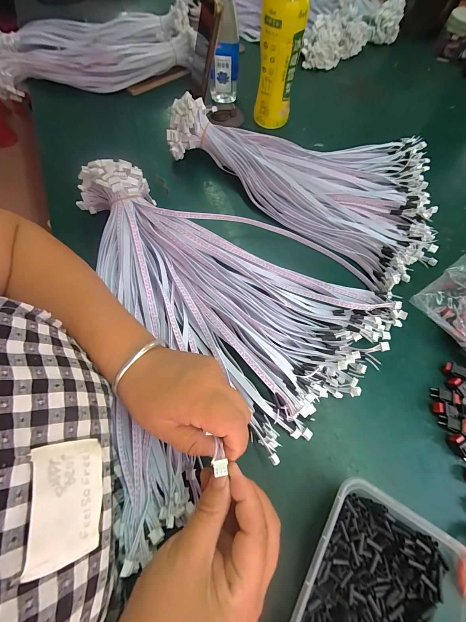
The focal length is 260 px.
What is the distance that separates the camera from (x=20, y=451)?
159 mm

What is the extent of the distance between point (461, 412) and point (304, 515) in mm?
192

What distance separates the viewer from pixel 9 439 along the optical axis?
156mm

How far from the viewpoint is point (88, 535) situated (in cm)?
16.7

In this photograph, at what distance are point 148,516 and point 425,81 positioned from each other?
0.920 m

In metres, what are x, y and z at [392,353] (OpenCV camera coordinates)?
(0.185, 0.047, 0.301)

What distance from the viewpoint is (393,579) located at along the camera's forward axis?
22.6 cm

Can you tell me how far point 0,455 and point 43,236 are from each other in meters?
0.210

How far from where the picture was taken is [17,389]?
0.550 feet

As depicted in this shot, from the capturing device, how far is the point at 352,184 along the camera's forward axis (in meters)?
0.387

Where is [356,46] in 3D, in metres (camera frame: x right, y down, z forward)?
(0.279, -0.597, 0.541)

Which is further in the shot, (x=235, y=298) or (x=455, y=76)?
(x=455, y=76)

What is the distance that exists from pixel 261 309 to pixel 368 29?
2.371 feet

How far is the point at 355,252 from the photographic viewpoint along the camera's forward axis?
13.72 inches

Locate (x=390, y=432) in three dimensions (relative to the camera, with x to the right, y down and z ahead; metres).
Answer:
(0.168, 0.126, 0.283)

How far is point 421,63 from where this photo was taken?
1.818ft

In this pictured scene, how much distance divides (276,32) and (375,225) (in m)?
0.309

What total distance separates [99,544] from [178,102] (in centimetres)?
50.1

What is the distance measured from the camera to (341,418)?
0.933 feet

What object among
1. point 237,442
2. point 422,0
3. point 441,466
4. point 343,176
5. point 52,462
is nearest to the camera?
point 52,462

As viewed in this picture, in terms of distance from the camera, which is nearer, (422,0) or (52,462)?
(52,462)

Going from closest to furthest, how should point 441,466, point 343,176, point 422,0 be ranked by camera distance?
point 441,466
point 343,176
point 422,0
